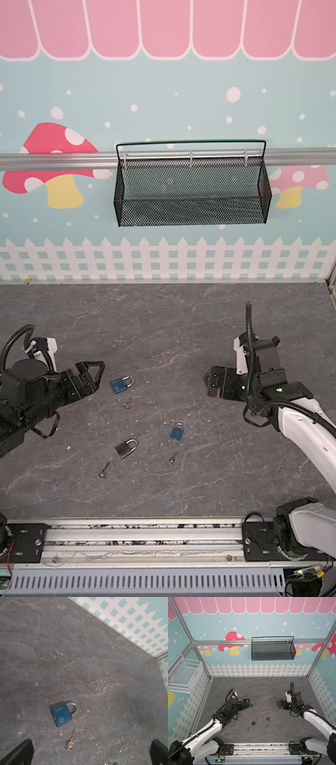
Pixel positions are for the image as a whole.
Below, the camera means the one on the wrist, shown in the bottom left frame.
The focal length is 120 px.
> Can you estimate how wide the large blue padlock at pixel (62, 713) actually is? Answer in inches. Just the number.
1.4
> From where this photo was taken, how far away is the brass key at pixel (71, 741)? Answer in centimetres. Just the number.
25.6
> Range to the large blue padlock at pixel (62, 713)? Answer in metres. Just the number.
0.253
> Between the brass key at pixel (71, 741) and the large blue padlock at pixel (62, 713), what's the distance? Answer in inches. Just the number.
2.4
